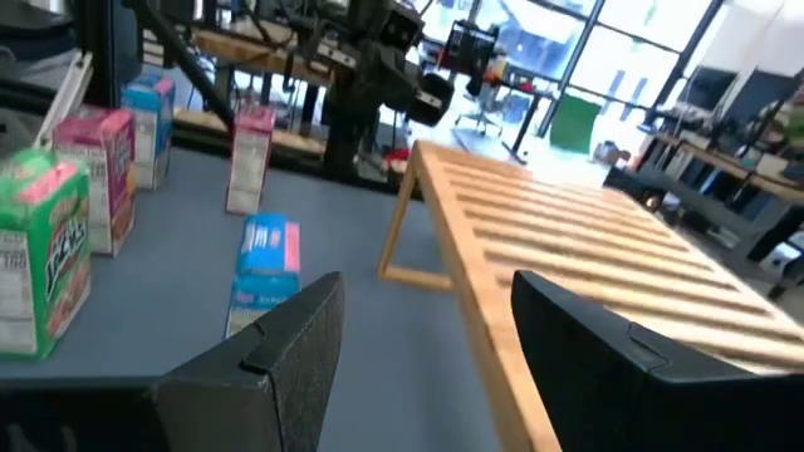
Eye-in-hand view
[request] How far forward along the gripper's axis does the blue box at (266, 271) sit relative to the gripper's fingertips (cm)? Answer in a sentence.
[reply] Along the tool axis, the blue box at (266, 271) sits beyond the tool tip by 11.7 cm.
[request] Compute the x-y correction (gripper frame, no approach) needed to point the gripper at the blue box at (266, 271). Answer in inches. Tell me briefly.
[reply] It's 3.5 in to the left and 2.2 in down.
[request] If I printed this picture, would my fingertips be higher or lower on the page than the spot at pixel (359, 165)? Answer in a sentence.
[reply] The fingertips are lower in the picture.
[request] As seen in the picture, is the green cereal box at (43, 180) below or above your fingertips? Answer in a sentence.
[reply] In the picture, the green cereal box at (43, 180) is above the fingertips.
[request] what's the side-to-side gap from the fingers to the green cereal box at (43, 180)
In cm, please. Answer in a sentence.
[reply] In the left-right direction, the green cereal box at (43, 180) is displaced from the claw by 23.6 cm to the left.
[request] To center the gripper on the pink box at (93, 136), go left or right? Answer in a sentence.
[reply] Aligning the TCP with the pink box at (93, 136) requires a shift to the left.
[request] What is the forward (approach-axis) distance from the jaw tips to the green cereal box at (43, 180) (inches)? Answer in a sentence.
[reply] The fingertips would draw even with the green cereal box at (43, 180) after a forward move of 6.0 in.
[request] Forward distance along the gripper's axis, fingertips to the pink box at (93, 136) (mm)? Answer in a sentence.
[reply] Depth-wise, along the approach, the pink box at (93, 136) lies in front of the fingers by 235 mm.
